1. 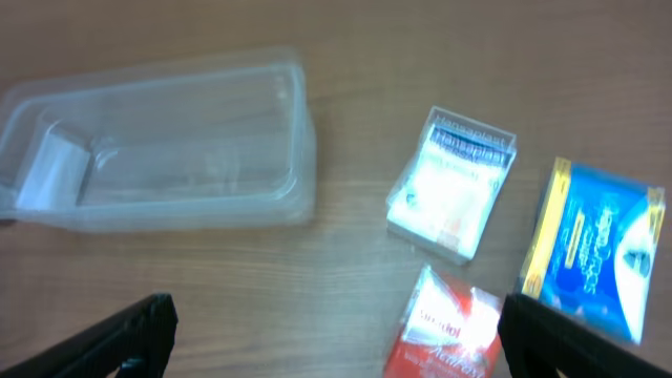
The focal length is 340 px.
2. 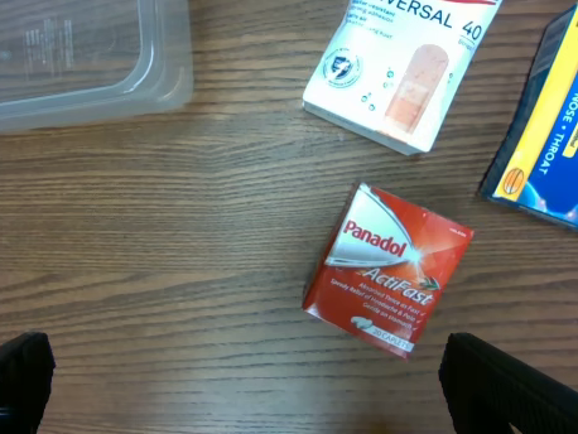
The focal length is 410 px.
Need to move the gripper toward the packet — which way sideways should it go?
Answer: right
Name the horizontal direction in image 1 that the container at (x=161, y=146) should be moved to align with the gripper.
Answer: right
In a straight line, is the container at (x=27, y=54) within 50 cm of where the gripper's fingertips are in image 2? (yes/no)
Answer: yes
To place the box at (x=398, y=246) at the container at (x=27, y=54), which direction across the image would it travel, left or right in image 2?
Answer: left
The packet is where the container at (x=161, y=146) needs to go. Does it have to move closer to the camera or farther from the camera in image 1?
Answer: closer
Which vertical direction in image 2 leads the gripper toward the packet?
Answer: up
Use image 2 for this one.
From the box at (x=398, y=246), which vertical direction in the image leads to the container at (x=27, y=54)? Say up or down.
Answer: up
